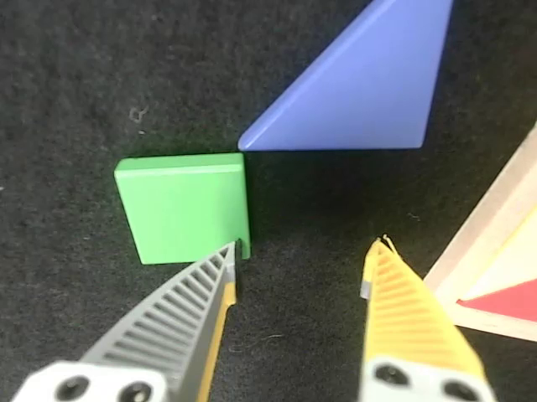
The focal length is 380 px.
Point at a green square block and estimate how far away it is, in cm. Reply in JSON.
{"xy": [185, 207], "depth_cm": 11.0}
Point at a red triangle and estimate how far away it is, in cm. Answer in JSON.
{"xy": [515, 301], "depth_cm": 13.7}
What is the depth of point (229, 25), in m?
0.090
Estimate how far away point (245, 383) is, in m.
0.176
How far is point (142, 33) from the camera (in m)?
0.092
